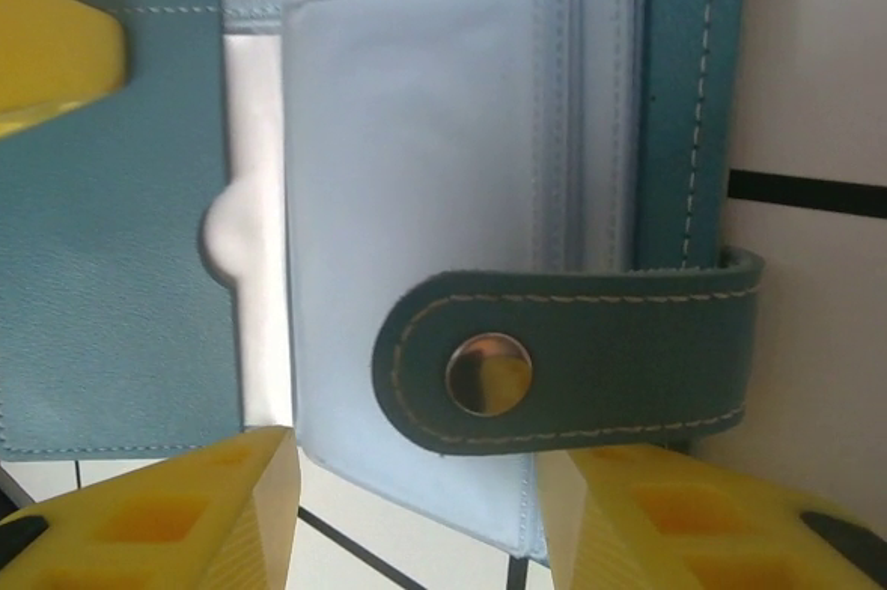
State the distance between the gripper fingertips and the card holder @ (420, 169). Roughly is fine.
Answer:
about 2in
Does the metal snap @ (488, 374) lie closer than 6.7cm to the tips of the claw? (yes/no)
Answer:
yes
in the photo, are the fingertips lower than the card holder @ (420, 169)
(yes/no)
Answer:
yes
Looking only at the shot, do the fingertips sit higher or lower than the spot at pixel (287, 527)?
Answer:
higher
